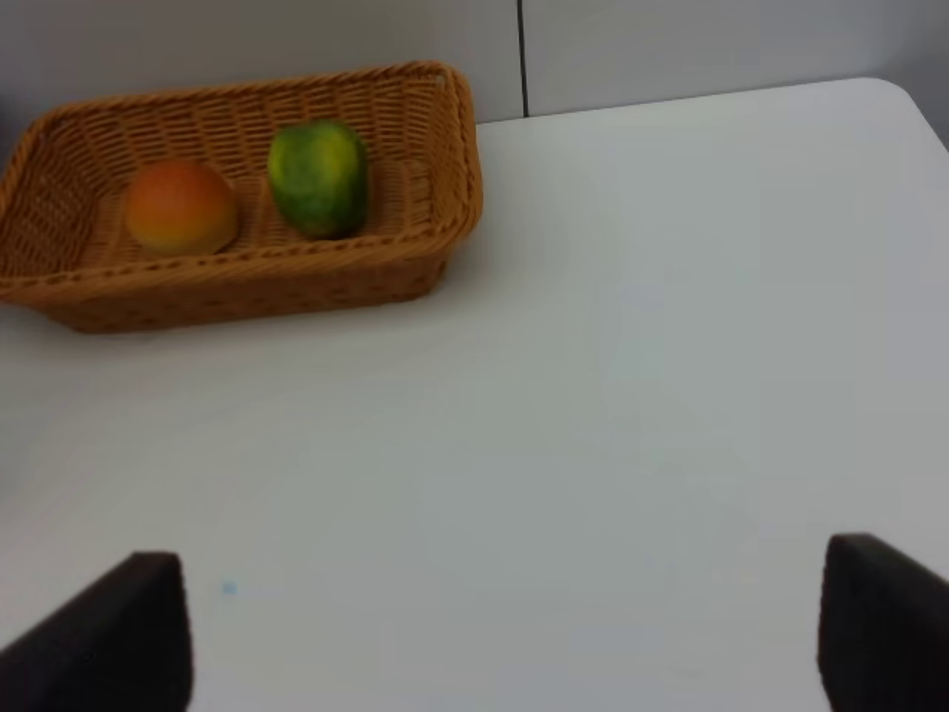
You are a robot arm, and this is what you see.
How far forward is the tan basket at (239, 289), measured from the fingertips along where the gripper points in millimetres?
approx. 393 millimeters

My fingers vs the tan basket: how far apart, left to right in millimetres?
left by 137 millimeters

